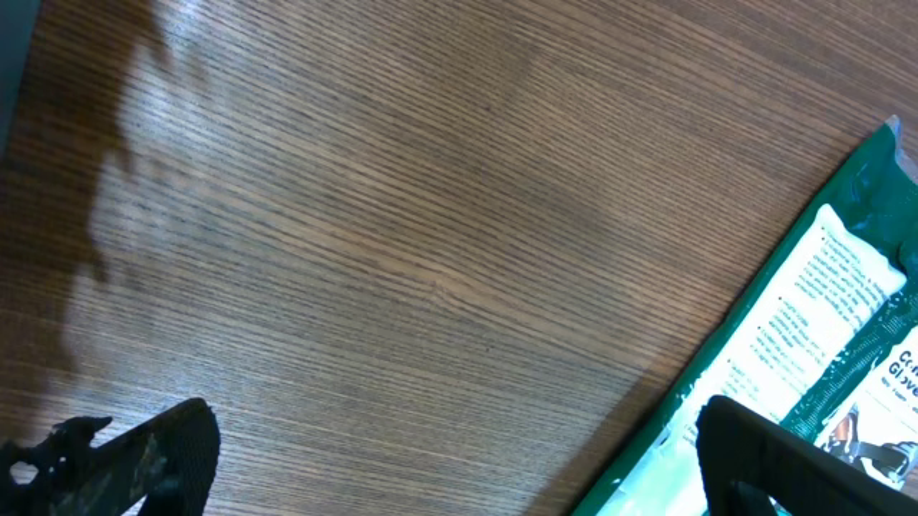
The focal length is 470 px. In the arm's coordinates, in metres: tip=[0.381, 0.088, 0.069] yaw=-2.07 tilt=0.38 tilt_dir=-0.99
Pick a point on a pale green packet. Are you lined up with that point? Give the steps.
Pale green packet: at (829, 277)
Spot straight below the gripper: (418, 321)
Offset right in the image ≈ 0.176 m
Offset up in the image ≈ 0.014 m
Image right, in the arm's axes = (cos(yaw), sin(yaw)) = (cos(-2.07), sin(-2.07)) = (-0.479, -0.878)
Image up, in the arm's axes = (-sin(yaw), cos(yaw)) = (0.878, -0.479)
Move = offset right × image right + offset up × image up = 0.176 × (-0.479, -0.878) + 0.014 × (0.878, -0.479) = (-0.072, -0.161) m
New position = tip + move = (0.381, 0.088) + (-0.072, -0.161) = (0.309, -0.073) m
Length of the move = √((-0.072)² + (-0.161)²) = 0.176 m
Lined up (within 0.02 m)? 0.176 ≥ 0.02, so no
